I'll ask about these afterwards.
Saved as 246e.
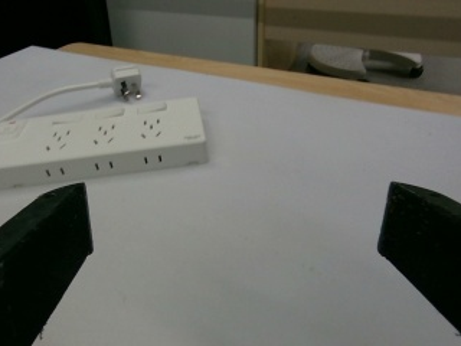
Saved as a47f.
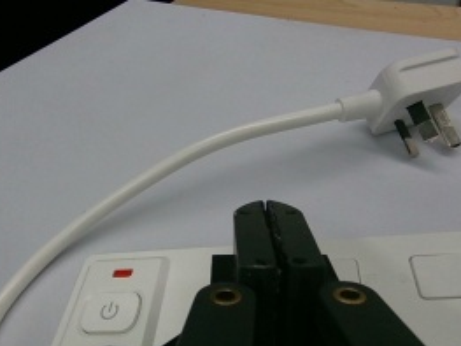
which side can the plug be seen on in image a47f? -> Right.
